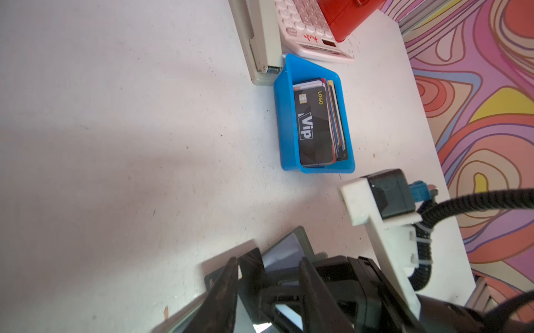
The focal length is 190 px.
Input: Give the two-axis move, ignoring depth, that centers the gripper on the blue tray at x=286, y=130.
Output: 2.3 cm to the right, then 2.5 cm up
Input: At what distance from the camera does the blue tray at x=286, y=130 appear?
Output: approximately 21.0 cm
